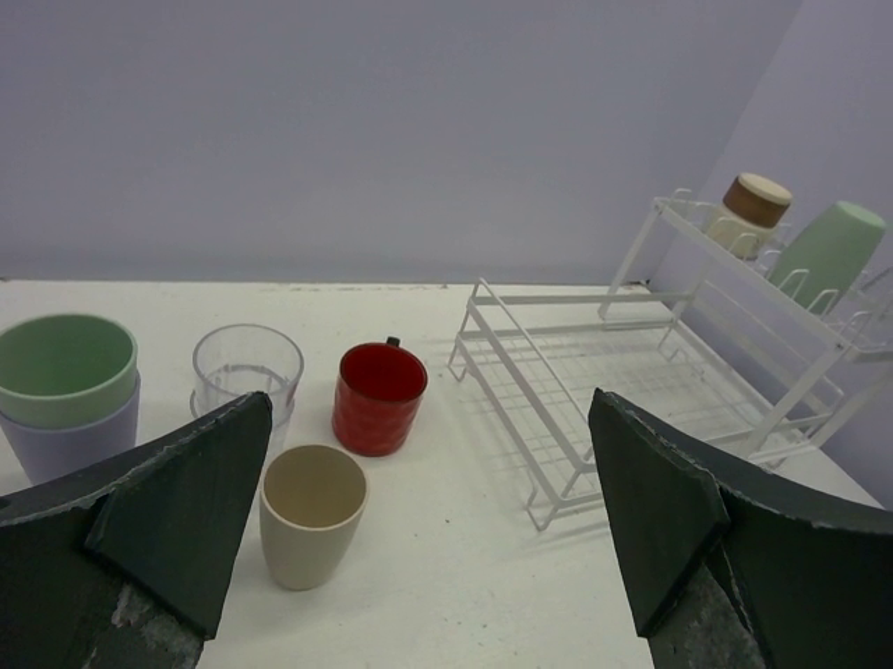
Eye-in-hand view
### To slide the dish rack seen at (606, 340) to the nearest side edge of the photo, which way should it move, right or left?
Right.

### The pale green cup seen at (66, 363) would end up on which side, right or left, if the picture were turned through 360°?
Left.

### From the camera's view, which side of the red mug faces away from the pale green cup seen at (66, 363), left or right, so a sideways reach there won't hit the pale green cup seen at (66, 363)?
Right.

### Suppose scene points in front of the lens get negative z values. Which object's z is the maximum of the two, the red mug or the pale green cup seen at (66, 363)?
The pale green cup.

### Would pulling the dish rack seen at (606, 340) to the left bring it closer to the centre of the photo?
Yes.

